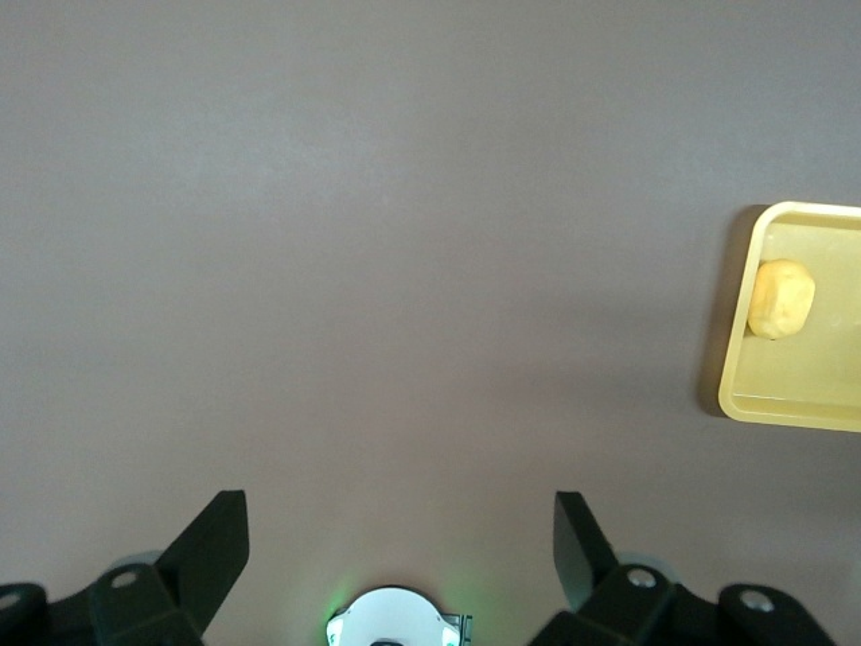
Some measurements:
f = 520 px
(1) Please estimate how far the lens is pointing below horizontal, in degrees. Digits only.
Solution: 79
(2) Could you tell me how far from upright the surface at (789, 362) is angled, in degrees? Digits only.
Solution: 90
